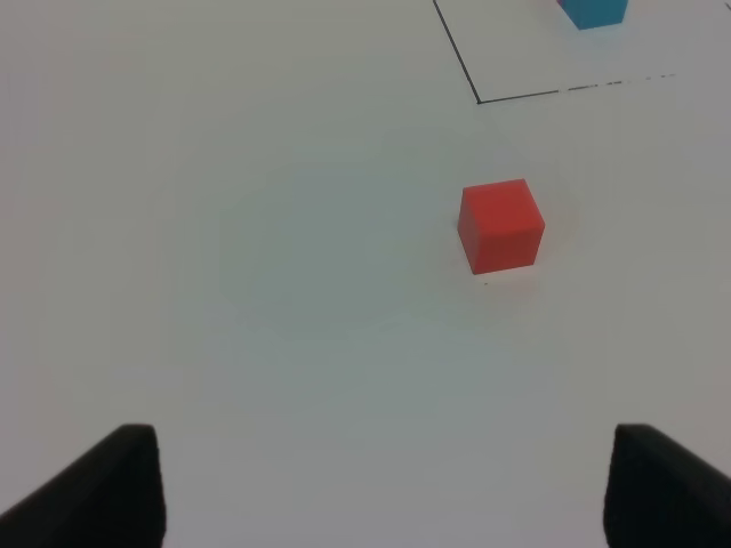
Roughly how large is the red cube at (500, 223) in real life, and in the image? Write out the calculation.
Actual span ≈ 5.6 cm
Opposite edges: (493, 182), (508, 269)
Span in the image = √((508 - 493)² + (269 - 182)²) = 88 px
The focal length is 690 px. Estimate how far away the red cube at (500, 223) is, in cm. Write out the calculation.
Depth = focal length · actual span / span in the image = 690 · 5.6 / 88 = 43.9 cm
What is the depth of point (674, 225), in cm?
47.0
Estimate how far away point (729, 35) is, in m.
0.618
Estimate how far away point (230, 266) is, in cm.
46.5
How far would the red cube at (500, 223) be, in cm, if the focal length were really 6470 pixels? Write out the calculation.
Depth = focal length · actual span / span in the image = 6470 · 5.6 / 88 = 411.7 cm
